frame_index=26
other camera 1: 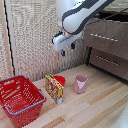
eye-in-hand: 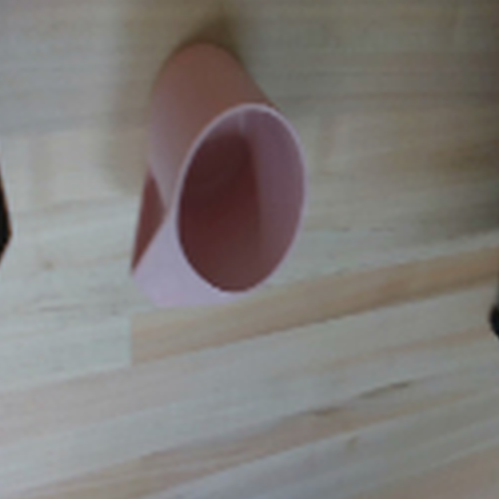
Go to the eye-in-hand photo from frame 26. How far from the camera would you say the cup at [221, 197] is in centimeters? roughly 38 cm
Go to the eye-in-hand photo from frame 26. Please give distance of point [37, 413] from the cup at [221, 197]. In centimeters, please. roughly 20 cm
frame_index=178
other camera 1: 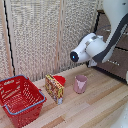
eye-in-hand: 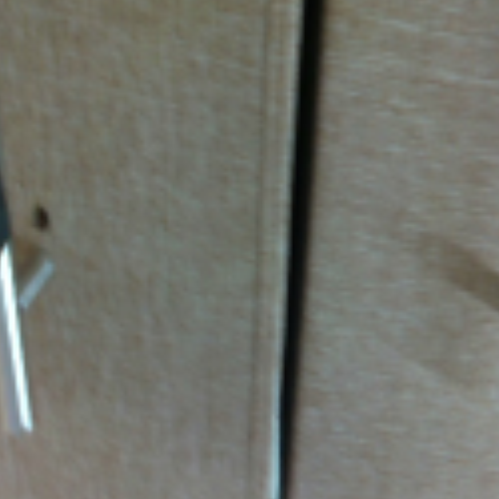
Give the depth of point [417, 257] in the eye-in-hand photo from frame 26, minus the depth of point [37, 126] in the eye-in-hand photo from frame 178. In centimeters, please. 28 cm
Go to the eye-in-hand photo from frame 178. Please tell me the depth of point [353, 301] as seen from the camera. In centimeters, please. roughly 19 cm
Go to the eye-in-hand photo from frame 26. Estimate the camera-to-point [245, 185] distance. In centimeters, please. roughly 36 cm
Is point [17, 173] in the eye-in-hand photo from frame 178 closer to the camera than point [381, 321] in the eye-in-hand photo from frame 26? yep
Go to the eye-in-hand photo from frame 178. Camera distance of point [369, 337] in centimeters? roughly 20 cm
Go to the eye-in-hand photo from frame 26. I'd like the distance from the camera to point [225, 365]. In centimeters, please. roughly 45 cm
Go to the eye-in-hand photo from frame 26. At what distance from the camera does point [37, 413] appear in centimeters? roughly 40 cm
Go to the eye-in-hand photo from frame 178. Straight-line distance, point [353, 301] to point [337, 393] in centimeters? roughly 3 cm
